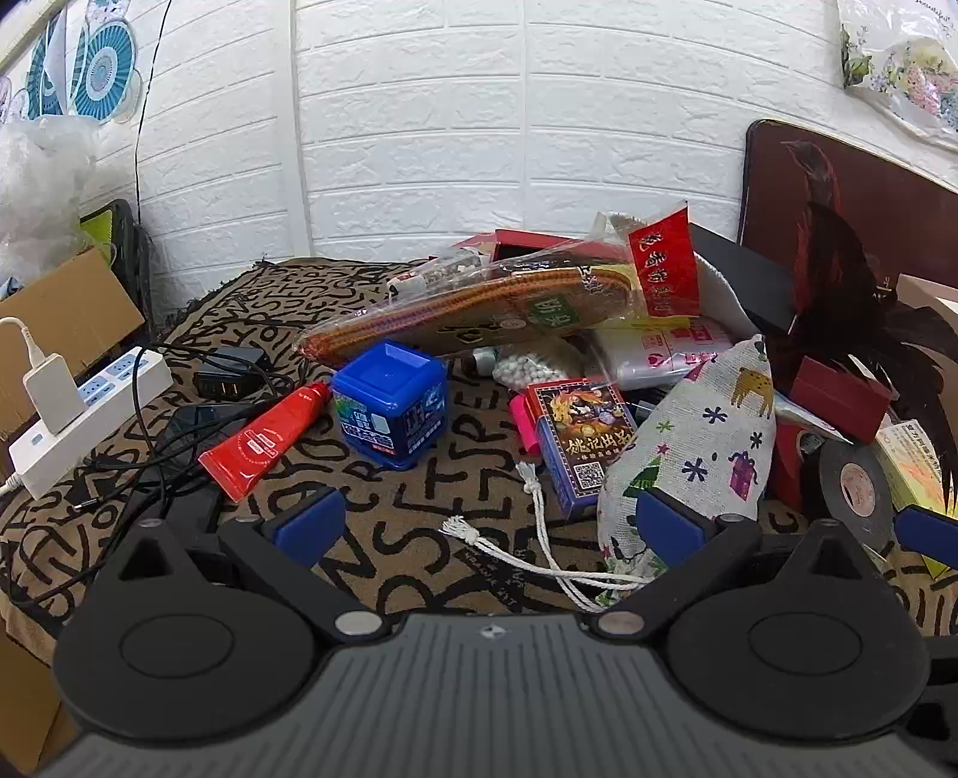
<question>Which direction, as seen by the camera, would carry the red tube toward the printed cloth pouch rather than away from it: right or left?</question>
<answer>Right</answer>
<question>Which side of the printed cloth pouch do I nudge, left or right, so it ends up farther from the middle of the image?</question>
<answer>Left</answer>
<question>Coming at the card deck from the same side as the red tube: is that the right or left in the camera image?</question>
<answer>Left</answer>
